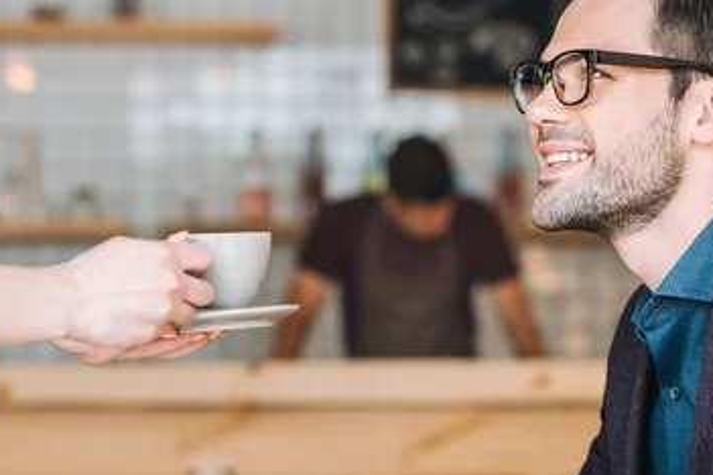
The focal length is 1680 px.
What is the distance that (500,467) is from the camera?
3.71m

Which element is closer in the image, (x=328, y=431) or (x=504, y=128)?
(x=328, y=431)

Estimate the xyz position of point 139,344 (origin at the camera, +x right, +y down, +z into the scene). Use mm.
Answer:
(-174, 85, 1340)

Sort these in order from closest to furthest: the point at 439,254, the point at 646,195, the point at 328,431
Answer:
the point at 646,195 → the point at 328,431 → the point at 439,254

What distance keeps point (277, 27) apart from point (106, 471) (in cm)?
237

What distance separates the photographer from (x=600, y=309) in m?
5.77

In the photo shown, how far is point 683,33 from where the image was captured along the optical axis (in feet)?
5.71

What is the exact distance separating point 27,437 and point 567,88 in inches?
86.9

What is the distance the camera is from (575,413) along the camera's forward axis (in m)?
3.77

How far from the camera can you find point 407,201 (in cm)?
486

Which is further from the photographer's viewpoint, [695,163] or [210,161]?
[210,161]

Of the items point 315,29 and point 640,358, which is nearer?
point 640,358

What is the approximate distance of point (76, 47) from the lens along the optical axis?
5.68 metres

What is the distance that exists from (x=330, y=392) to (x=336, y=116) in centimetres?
216

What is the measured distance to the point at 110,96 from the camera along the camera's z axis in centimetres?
568

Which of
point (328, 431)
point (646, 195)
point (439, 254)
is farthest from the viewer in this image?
point (439, 254)

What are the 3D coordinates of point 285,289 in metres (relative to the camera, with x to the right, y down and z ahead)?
(-0.24, 0.17, 5.58)

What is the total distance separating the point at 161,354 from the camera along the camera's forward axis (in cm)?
145

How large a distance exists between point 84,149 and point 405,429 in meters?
2.32

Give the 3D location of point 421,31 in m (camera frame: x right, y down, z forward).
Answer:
(0.22, -0.70, 5.72)

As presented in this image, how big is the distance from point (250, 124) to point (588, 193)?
4.00 m

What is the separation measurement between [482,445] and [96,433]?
2.80 ft

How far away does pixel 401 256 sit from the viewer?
5.04 metres
